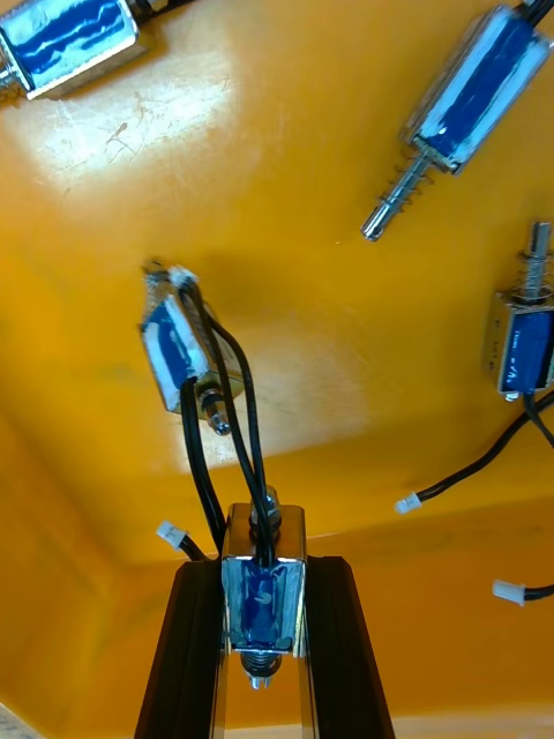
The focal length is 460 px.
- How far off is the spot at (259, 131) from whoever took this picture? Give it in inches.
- Around 4.6 in.
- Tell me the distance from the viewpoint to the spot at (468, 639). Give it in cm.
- I'd estimate 14.8 cm.
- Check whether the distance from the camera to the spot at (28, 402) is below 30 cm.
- yep
